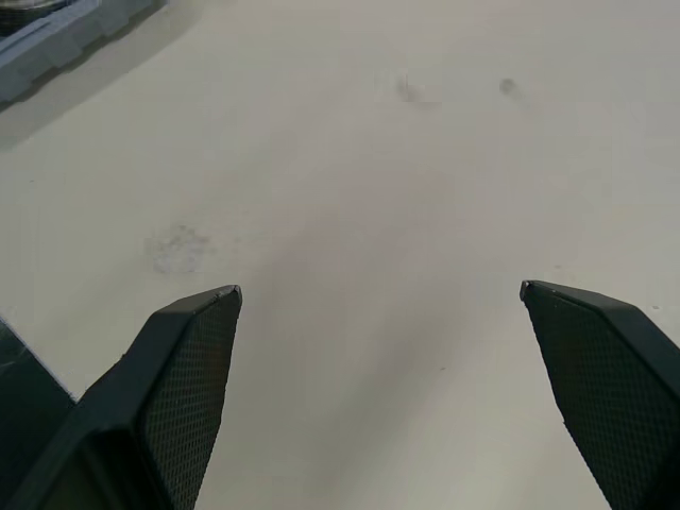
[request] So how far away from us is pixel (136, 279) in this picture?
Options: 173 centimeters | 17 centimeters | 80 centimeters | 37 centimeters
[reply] 17 centimeters
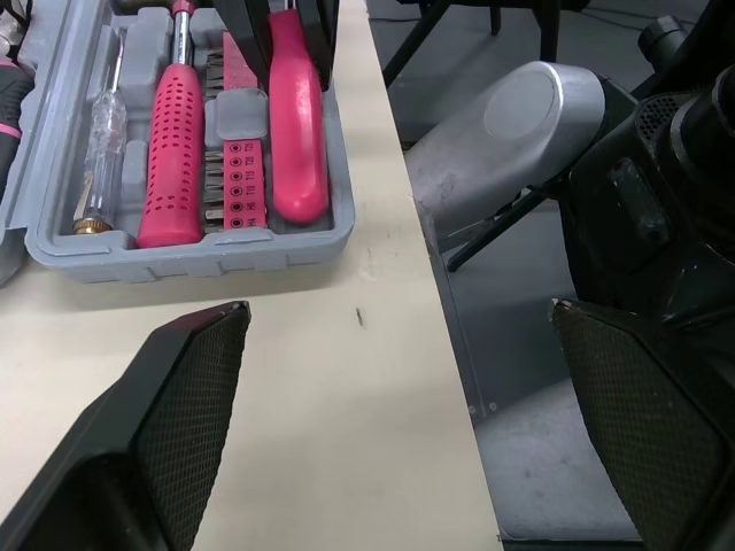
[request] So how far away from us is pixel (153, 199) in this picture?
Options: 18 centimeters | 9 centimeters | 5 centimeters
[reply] 18 centimeters
